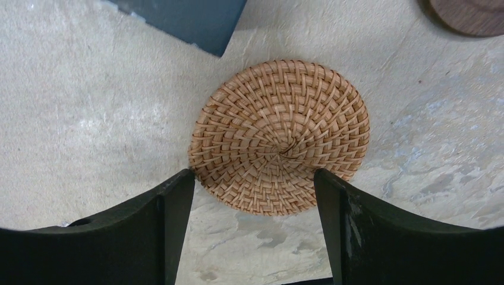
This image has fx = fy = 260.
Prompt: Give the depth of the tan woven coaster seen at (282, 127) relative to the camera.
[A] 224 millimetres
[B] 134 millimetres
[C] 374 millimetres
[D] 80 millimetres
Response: B

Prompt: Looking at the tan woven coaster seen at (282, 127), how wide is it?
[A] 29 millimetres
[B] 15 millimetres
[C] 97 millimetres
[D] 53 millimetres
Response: C

